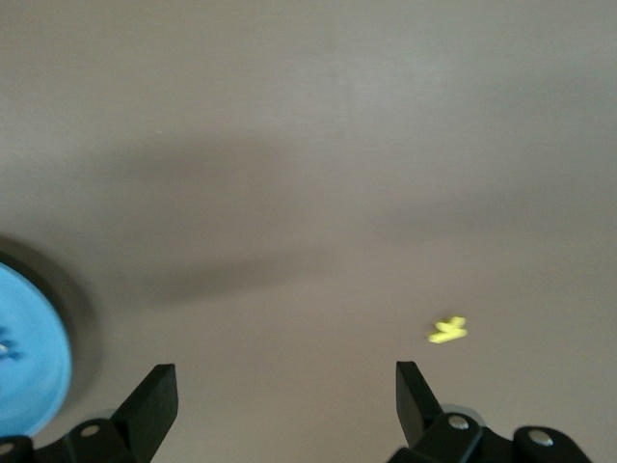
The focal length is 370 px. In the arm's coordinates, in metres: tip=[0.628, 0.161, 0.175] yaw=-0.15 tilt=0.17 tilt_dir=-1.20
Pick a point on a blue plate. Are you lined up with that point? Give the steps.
Blue plate: at (35, 347)
Where the gripper would land: (279, 248)
Offset right in the picture ≈ -0.220 m
Offset up in the picture ≈ -0.081 m
Picture right, in the arm's axes = (cos(yaw), sin(yaw)) = (cos(-0.15), sin(-0.15)) = (0.989, -0.149)
Picture up, in the arm's axes = (-sin(yaw), cos(yaw)) = (0.149, 0.989)
Move = offset right × picture right + offset up × picture up = -0.220 × (0.989, -0.149) + (-0.081) × (0.149, 0.989) = (-0.230, -0.047) m
Target = tip + move = (0.628, 0.161) + (-0.230, -0.047) = (0.398, 0.114) m
Length of the move = √((-0.230)² + (-0.047)²) = 0.235 m
Lined up (within 0.02 m)? 0.235 ≥ 0.02, so no
